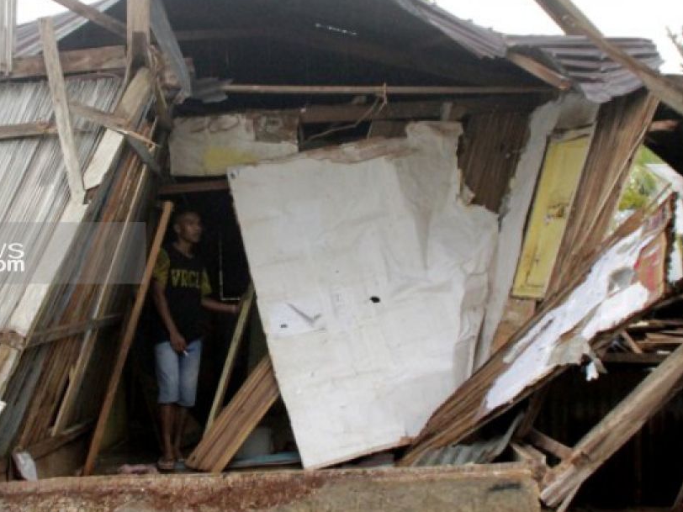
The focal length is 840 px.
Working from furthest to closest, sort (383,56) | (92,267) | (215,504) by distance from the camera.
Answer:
(383,56)
(92,267)
(215,504)

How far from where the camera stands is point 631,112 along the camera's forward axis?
526cm

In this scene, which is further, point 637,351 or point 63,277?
point 637,351

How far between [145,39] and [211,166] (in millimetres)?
1662

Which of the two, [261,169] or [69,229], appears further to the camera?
[261,169]

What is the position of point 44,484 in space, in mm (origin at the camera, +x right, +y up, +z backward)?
(-1358, -1045, -3793)

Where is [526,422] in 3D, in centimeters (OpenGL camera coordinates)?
(102, -92, -471)

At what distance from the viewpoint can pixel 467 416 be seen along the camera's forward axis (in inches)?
189

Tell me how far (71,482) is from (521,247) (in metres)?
3.32

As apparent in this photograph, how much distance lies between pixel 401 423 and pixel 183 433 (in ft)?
6.32

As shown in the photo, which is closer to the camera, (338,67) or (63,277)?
(63,277)

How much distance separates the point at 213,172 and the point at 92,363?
155 cm

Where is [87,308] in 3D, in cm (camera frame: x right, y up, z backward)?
(-153, -31, -502)

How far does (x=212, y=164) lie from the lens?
5.88 metres

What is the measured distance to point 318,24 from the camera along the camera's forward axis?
17.9 feet

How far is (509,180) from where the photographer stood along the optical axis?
19.6 ft

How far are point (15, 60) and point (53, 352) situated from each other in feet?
5.22

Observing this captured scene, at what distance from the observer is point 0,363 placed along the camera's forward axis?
3.81m

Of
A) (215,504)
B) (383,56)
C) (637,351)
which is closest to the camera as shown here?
(215,504)

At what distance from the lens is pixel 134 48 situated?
431 cm

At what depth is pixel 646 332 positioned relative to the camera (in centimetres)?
785

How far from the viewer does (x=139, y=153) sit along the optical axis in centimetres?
469

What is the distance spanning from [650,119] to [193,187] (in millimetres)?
3036
